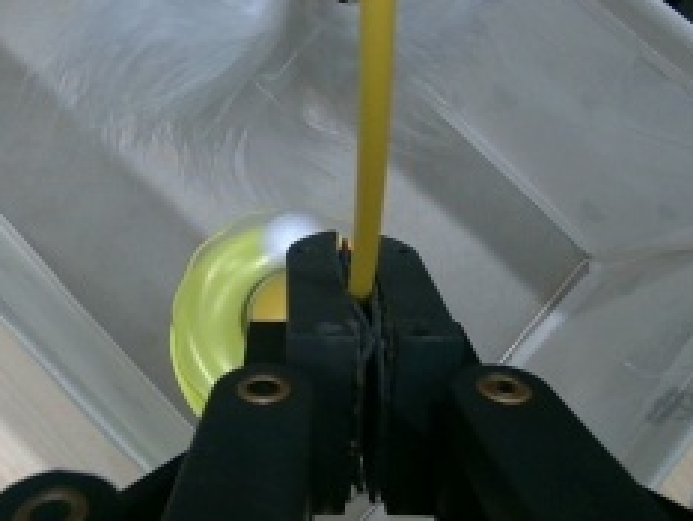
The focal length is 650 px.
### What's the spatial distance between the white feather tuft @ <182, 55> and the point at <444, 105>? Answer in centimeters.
18.4 cm

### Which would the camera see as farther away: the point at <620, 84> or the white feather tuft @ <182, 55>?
the white feather tuft @ <182, 55>

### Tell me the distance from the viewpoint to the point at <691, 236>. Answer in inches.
14.1 in

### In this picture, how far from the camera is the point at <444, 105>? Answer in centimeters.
45.2 cm

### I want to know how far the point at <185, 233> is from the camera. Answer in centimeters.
41.6 cm

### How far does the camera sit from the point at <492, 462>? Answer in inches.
2.5 in

